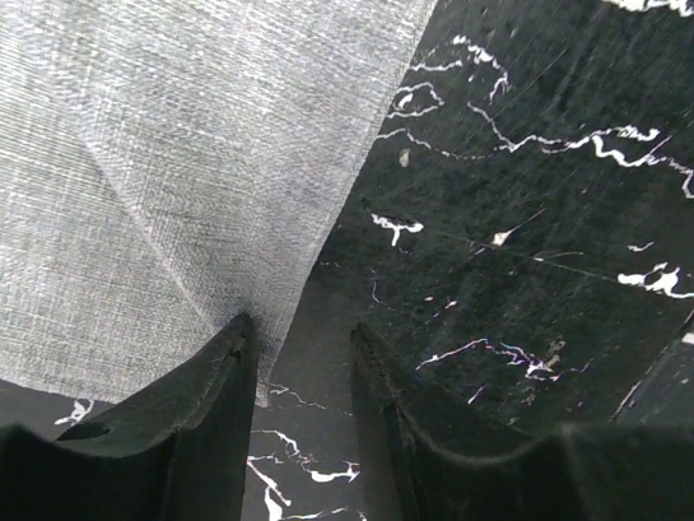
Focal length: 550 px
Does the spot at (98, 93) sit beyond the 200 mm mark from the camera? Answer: no
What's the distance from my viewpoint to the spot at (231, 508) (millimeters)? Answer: 100 mm
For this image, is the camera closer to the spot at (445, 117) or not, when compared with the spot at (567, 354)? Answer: yes
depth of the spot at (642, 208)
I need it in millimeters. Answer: 179 mm
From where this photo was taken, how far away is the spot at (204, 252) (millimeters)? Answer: 137 mm
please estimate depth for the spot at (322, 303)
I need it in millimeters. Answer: 161 mm
